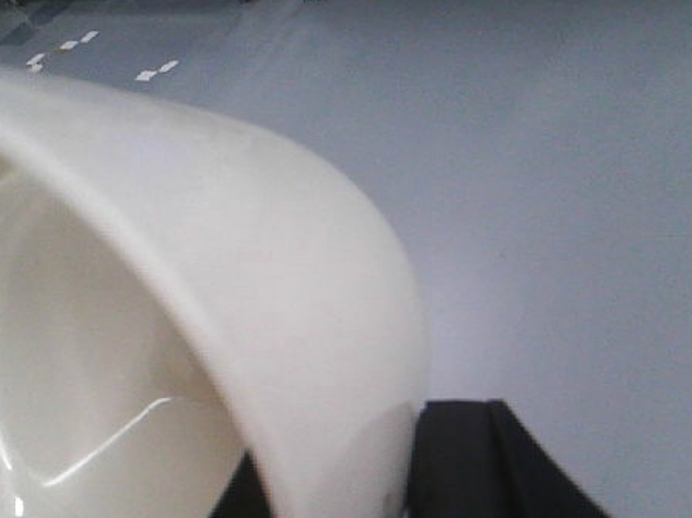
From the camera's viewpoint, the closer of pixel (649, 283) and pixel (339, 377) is pixel (339, 377).
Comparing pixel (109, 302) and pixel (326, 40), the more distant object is pixel (326, 40).
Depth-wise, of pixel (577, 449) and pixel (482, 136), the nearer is pixel (577, 449).
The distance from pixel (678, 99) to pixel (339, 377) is 1.7 m.
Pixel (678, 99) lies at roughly 1.6 m from the camera.
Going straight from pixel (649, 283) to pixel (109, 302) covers 1.3 m.
